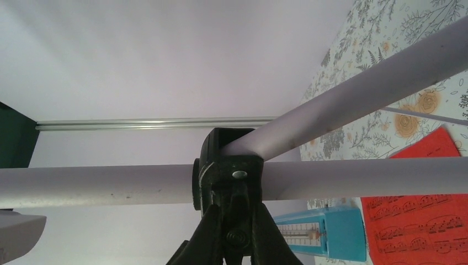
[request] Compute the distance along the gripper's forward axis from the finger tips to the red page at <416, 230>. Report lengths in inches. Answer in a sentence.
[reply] The remaining forward travel before the fingers are even with the red page at <416, 230> is 6.0 inches.
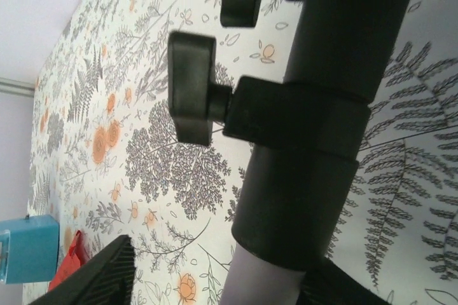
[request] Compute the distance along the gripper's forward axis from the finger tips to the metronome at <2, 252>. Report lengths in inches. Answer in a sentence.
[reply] The remaining forward travel before the fingers are even with the metronome at <2, 252> is 8.8 inches.
